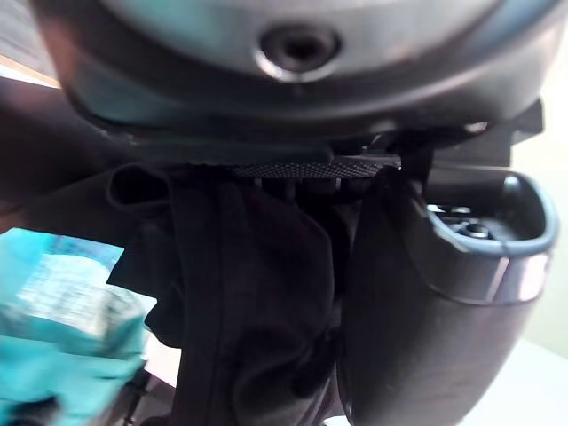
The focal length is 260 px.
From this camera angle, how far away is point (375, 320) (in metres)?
0.065

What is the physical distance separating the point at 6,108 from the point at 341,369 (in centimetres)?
23.6

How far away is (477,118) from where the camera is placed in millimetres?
48

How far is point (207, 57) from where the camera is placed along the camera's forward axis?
0.041 m

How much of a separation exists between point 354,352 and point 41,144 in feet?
0.687

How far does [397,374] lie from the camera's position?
0.061 meters

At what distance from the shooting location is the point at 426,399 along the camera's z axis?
61 mm

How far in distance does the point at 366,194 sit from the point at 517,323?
4.4 cm

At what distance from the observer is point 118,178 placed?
101mm

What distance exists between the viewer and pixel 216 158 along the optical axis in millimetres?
63

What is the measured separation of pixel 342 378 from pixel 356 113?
8.2cm

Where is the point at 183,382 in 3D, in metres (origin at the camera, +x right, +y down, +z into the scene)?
(-0.033, 0.045, 0.077)

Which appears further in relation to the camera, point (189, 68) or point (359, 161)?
point (359, 161)

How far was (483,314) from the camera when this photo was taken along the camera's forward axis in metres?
0.047

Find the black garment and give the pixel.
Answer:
(249, 292)

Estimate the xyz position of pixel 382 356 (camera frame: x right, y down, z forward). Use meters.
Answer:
(0.021, 0.031, 0.064)

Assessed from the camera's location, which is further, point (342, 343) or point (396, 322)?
point (342, 343)

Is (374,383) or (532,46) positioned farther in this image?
(374,383)
